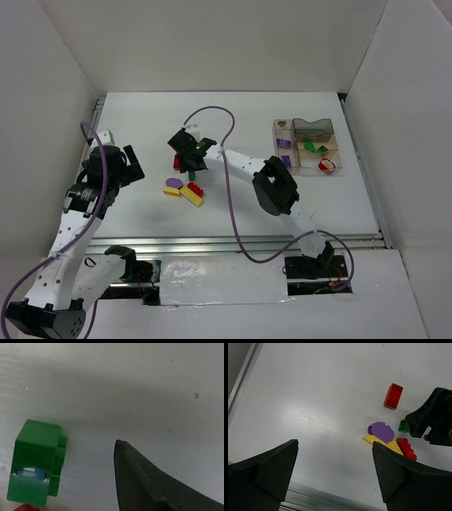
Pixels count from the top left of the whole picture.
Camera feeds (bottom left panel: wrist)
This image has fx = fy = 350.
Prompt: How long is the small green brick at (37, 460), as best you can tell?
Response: 42 millimetres.

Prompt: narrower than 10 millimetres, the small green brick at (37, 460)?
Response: No.

